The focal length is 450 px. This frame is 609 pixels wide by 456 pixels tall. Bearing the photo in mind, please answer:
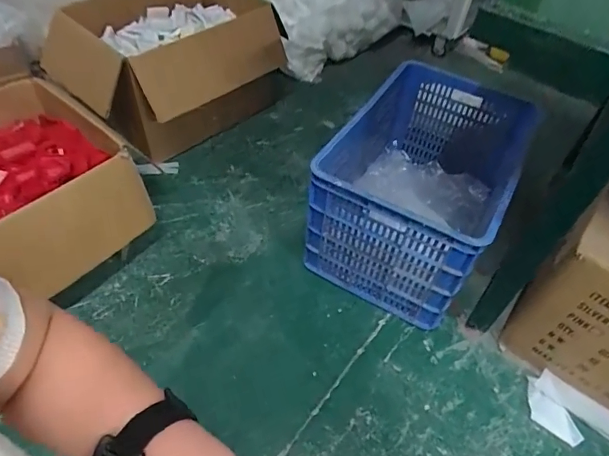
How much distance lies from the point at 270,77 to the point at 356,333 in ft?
3.814

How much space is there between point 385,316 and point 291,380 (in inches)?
12.27

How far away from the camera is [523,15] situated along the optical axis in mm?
633

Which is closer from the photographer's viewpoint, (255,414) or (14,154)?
(255,414)

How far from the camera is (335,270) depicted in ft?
4.006

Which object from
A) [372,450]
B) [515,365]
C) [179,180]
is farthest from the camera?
[179,180]

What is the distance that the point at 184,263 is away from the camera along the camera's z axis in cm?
127.9

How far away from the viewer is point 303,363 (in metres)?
1.098

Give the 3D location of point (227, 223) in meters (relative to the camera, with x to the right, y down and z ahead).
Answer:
(-0.241, -0.015, 1.400)

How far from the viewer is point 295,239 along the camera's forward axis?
4.493 feet

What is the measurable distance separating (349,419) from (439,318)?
36.1 cm

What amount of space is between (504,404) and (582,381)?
0.188 meters

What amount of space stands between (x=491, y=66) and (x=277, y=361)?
1.655 metres

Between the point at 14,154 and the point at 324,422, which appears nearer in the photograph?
the point at 324,422

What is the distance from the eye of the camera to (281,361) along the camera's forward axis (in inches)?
43.09

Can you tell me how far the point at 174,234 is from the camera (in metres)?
1.342

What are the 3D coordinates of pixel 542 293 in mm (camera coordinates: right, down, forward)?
(542, 149, 1013)

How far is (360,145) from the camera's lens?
1508 millimetres

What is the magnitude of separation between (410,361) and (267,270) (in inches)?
18.50

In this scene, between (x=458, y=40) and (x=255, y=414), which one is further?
(x=458, y=40)

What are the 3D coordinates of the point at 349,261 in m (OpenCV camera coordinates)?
(0.119, 0.089, 1.169)

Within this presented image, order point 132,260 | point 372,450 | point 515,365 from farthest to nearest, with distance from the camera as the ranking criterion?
point 132,260, point 515,365, point 372,450

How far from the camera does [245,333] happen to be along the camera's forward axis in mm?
1068
